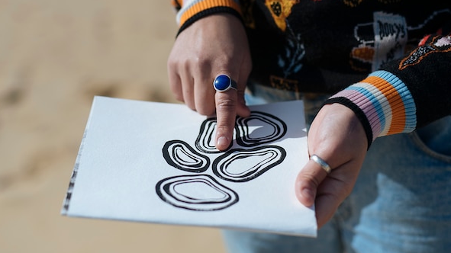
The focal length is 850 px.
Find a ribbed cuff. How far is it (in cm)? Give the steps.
Location: (381, 104)
Edges: (345, 88), (416, 120)
Apparent span = √((416 − 345)² + (120 − 88)²) = 78 px
Actual span ≈ 8.9 cm
Distance from the camera = focal length × actual span ÷ apparent span = 850 × 8.9 ÷ 78 = 97.0 cm
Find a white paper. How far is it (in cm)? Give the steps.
Location: (191, 168)
Edges: (77, 161), (297, 172)
Apparent span = √((297 − 77)² + (172 − 161)²) = 220 px
Actual span ≈ 26.7 cm
Distance from the camera = focal length × actual span ÷ apparent span = 850 × 26.7 ÷ 220 = 103.2 cm
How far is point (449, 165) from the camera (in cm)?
109.9
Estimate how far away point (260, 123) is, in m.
1.095
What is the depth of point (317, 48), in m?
1.083
